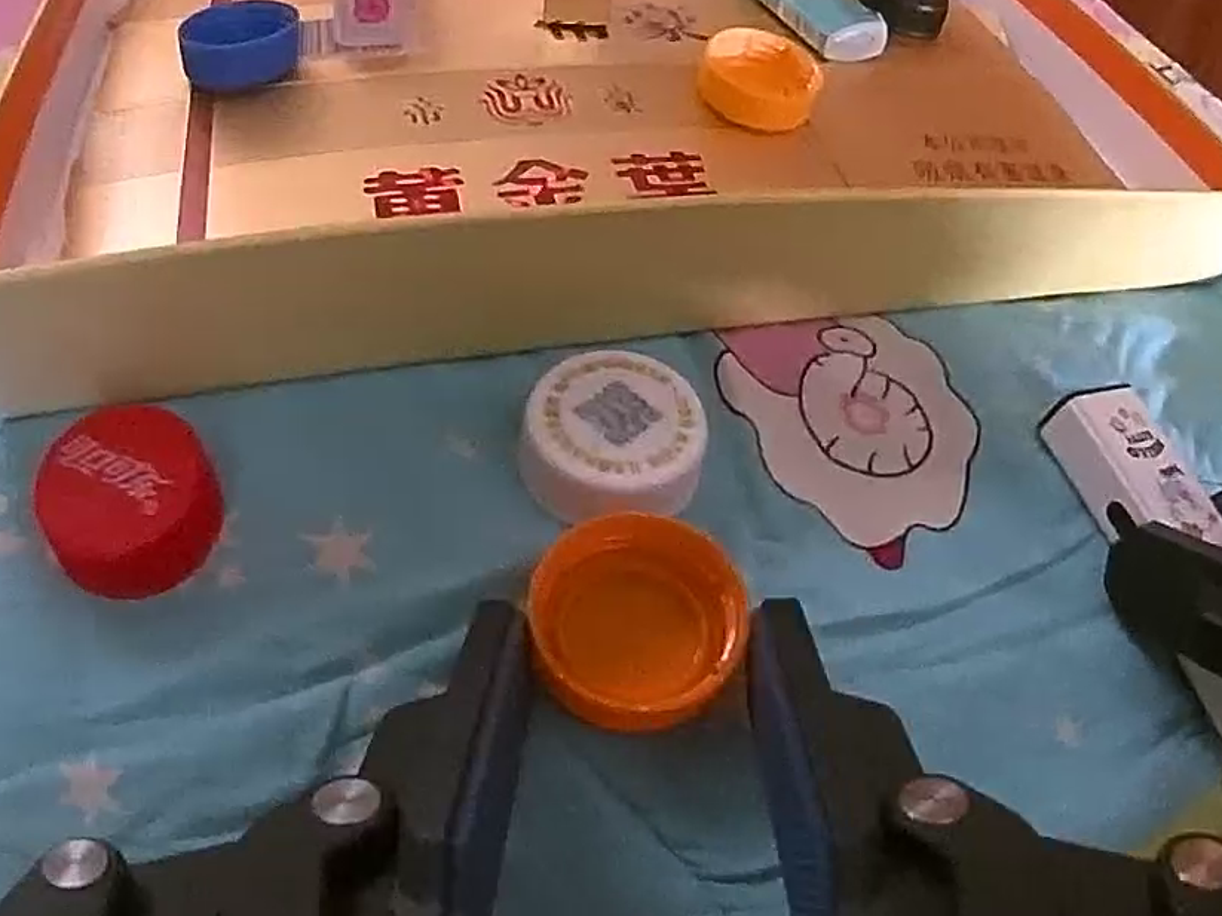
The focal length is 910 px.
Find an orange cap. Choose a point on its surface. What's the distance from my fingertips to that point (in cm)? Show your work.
Where the fingertips would meet: pixel (643, 629), depth ~ 13.1 cm
Orange cap: pixel (639, 610), depth ~ 12.1 cm
Ahead = object depth - fingertip depth = 12.1 - 13.1 = -1.0 cm
Right of the fingertips ~ -0.1 cm
Down from the fingertips ~ -0.5 cm
Straight-line distance = sqrt(ahead**2 + right**2 + down**2) = sqrt((-1.0)**2 + (-0.1)**2 + (-0.5)**2) = 1.1 cm
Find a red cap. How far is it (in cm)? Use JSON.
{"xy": [128, 496], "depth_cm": 11.7}
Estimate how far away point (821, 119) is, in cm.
22.8
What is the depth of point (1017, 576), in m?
0.15
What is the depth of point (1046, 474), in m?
0.16
